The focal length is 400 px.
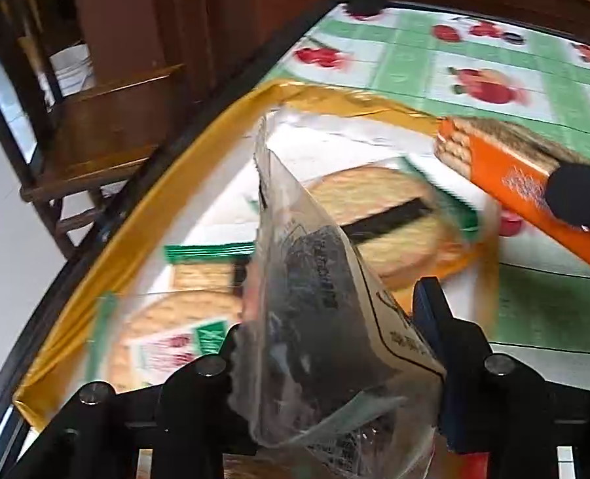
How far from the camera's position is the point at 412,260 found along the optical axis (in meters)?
0.175

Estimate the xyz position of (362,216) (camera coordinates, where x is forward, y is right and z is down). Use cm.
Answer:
(19.3, 3.2, -1.1)

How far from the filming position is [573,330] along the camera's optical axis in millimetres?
197

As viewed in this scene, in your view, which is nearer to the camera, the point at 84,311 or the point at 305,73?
the point at 84,311

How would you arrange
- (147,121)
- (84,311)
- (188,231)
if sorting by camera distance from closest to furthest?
(84,311), (188,231), (147,121)

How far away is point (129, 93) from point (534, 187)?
105.2 centimetres

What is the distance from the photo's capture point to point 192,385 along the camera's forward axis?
0.080 m

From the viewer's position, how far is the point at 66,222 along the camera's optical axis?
2.739 feet

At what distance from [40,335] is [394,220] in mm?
223

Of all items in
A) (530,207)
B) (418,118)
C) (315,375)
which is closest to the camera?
(315,375)

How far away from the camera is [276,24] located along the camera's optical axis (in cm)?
128.2

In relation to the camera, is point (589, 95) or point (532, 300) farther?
point (589, 95)

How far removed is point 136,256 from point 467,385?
189 millimetres

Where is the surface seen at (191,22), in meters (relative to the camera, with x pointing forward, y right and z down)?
(1.285, -0.403, -0.768)

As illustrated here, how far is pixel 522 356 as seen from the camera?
193mm

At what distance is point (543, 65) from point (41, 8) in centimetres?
202.3

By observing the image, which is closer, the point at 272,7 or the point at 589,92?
the point at 589,92

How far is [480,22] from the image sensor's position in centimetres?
52.2

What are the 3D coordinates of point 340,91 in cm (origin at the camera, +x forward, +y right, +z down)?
(29.9, 3.4, -11.5)

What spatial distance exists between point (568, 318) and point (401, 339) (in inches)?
7.26

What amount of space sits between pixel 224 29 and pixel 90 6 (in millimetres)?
571

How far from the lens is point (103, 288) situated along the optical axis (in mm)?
197

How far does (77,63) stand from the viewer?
1486 mm
